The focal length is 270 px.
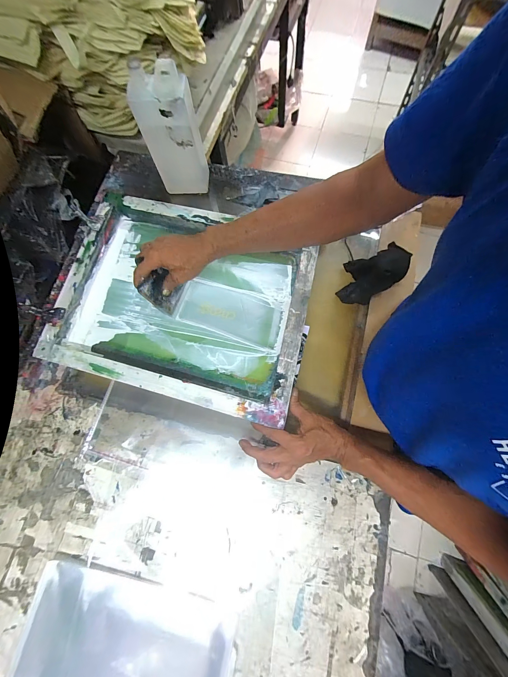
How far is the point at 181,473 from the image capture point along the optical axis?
0.46m

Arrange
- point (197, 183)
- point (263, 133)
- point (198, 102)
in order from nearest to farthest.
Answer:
1. point (197, 183)
2. point (198, 102)
3. point (263, 133)

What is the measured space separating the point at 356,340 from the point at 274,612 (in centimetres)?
45.5

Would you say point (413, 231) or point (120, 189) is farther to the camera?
point (120, 189)

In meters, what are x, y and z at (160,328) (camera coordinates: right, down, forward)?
(-0.178, -0.020, 0.511)

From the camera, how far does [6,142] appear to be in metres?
0.42

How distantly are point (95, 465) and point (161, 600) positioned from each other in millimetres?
228

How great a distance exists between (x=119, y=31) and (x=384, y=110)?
68.50 inches

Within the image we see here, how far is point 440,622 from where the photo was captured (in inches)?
35.68

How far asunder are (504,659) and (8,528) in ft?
4.06

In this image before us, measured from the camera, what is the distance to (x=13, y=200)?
0.58 m

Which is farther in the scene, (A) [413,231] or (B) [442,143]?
(A) [413,231]

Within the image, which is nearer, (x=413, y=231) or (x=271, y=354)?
(x=271, y=354)

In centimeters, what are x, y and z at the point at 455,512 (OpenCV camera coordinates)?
(23.4, 20.3, 31.0)

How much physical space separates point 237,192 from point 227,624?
77.9 centimetres

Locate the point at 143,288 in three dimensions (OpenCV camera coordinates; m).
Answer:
(-0.180, -0.081, 0.434)

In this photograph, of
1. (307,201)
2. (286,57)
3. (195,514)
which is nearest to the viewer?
(307,201)

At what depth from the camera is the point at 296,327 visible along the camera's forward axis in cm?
45.8

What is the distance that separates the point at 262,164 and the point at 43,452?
1618mm

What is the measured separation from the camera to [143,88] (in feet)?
1.35

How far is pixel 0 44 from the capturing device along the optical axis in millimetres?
502

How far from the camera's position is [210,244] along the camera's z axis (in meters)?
0.39

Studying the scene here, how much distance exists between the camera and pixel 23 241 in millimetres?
642
